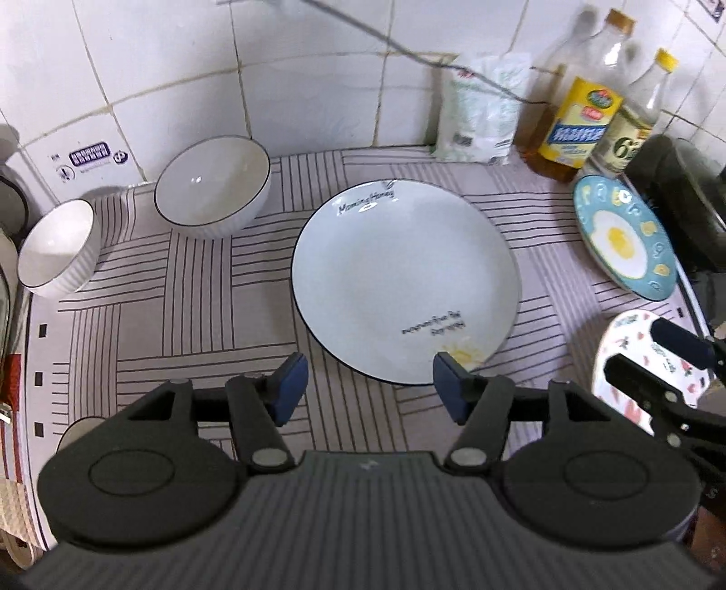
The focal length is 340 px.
Of the two, the blue egg plate @ (621, 236) and the large white plate @ (404, 282), the one nearest the camera is the large white plate.
For the striped mat @ (182, 317) versus the point at (267, 148), the deeper object is the point at (267, 148).
Relative to the camera, the point at (382, 430) sits at a depth of 250 millimeters.
Looking through the camera, the point at (392, 347) is about 269 millimeters away.
Of the two, the point at (491, 131) and the point at (348, 292), the farther is the point at (491, 131).
Looking at the point at (324, 242) and the point at (556, 388), what sits nearer the lens is the point at (556, 388).
Between the point at (348, 292) and the striped mat @ (182, 317), the distance is 155 millimeters.
